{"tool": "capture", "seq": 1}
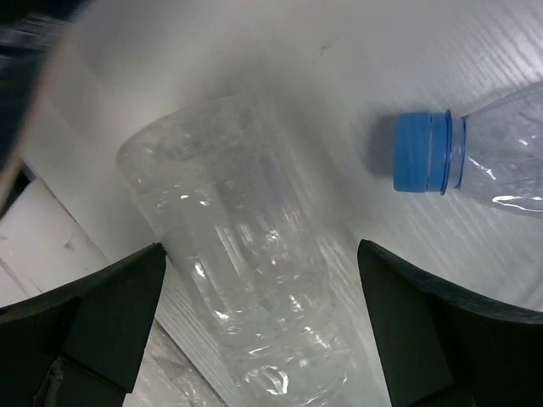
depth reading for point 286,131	16 centimeters
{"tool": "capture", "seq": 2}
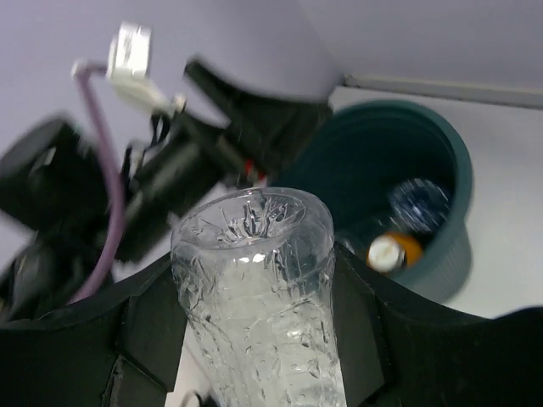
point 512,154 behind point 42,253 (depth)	28 centimeters
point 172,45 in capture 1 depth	17 centimeters
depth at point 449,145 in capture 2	32 centimeters
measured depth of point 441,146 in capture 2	35 centimeters
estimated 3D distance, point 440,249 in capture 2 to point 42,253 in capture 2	31 centimeters
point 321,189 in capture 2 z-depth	45 centimeters
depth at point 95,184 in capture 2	22 centimeters
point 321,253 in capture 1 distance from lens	18 centimeters
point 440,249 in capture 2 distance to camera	29 centimeters
